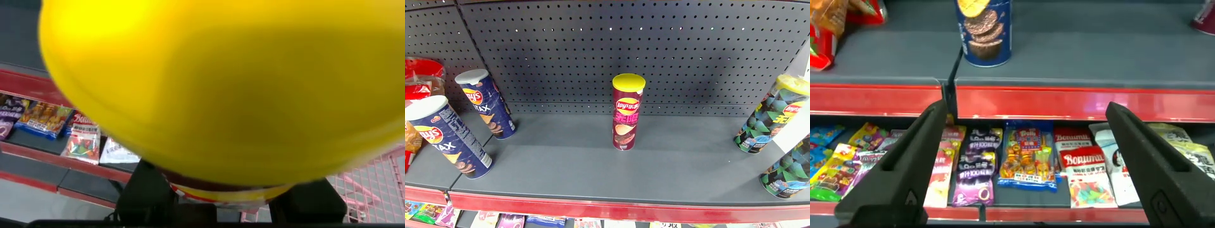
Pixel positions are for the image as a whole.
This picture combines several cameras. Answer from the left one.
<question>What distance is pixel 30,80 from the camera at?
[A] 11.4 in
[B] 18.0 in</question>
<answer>[A] 11.4 in</answer>
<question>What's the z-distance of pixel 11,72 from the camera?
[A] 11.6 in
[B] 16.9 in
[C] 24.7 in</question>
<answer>[A] 11.6 in</answer>
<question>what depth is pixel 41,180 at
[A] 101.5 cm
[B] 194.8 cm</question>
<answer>[A] 101.5 cm</answer>
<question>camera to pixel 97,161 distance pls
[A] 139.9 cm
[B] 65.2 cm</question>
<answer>[B] 65.2 cm</answer>
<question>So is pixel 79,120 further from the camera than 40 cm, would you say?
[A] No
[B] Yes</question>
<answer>[B] Yes</answer>
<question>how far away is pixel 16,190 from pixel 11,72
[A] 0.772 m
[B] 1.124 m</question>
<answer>[B] 1.124 m</answer>
